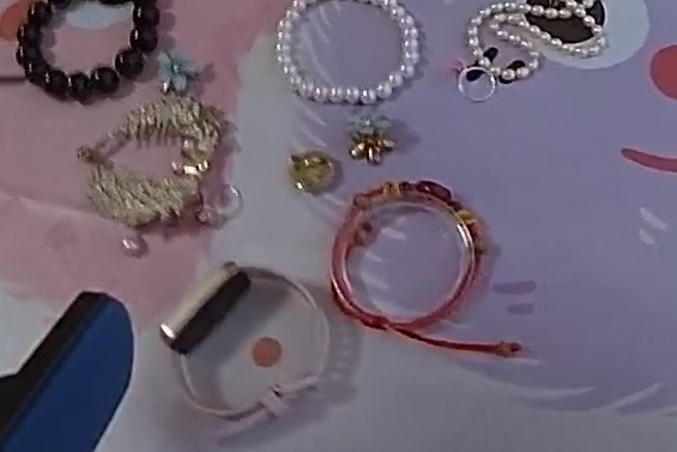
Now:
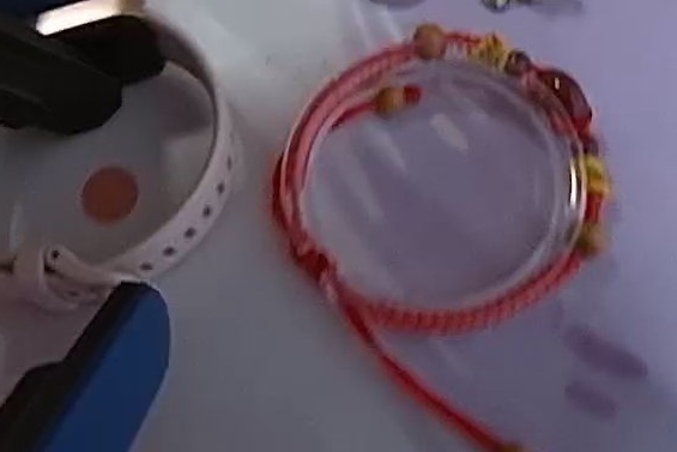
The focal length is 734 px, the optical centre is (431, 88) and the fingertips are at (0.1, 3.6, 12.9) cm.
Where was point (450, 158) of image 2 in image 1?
[401, 244]
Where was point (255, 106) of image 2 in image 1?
[306, 273]
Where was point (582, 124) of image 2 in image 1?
[448, 198]
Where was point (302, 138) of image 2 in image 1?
[338, 276]
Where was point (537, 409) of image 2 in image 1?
[501, 324]
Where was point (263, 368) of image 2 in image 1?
[385, 376]
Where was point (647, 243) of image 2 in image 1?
[508, 230]
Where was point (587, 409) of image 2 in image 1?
[521, 312]
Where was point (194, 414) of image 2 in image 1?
[371, 412]
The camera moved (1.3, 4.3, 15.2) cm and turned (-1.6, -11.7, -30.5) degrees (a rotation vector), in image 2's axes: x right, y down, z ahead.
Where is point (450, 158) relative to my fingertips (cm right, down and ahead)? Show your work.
Match in image 1: (401, 244)
Lens distortion: small
With the camera's turn undone = (401, 244) rotated by (1.6, 11.7, 30.5) degrees = (475, 226)
Shift in y = 226 - 158 = 68 px
Pixels from centre = 226 - 88 = 138 px
Depth = (focal length × move down - pixels from centre × move ahead) / shift = (734 × 4.3 - 138 × 15.2) / 68 = (3156.2 - 2097.6) / 68 = 1058.6 / 68 = 15.6 cm
Right of the camera = (x - centre x) × depth / focal length = (450 - 431) × 15.6 / 734 = 0.4 cm
Down from the camera = (y - centre y) × depth / focal length = (158 - 88) × 15.6 / 734 = 1.5 cm
Offset = (right, down, depth) - fingertips = (0.4, 1.5, 15.6) - (0.1, 3.6, 12.9) = (0.3, -2.1, 2.7) cm
Between the fingers? no
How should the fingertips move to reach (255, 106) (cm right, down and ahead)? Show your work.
Match in image 1: (306, 273)
Lens distortion: too large to triangulate
Depth by eye ≈ 15.3 cm
Right of the camera = (x - centre x) × depth / focal length = (255 - 431) × 15.3 / 734 = -3.7 cm
Down from the camera = (y - centre y) × depth / focal length = (106 - 88) × 15.3 / 734 = 0.4 cm
Offset = (right, down, depth) - fingertips = (-3.7, 0.4, 15.3) - (0.1, 3.6, 12.9) = (-3.8, -3.2, 2.4) cm
Between the fingers? no
